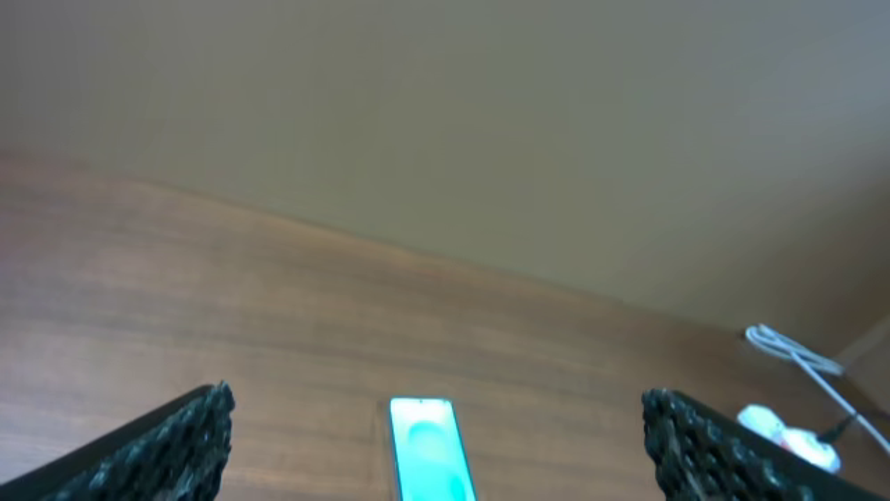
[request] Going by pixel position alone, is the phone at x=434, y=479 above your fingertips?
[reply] no
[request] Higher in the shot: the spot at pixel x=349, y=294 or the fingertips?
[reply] the spot at pixel x=349, y=294
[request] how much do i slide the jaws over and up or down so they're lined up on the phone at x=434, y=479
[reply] 1.0cm to the left, 28.4cm down
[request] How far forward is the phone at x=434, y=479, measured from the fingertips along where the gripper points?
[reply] 19.8cm
